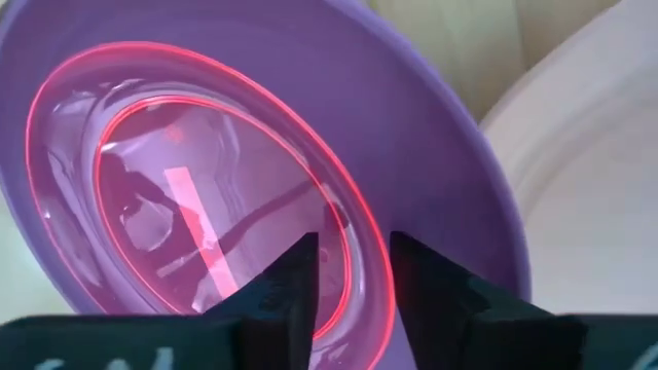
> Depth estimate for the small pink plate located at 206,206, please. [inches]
About 5.1 inches.
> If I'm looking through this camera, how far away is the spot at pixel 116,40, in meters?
About 0.104 meters.
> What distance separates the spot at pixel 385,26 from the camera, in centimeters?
About 9.6 centimeters.
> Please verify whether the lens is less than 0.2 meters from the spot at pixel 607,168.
Yep.
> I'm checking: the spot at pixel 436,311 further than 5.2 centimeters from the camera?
Yep.
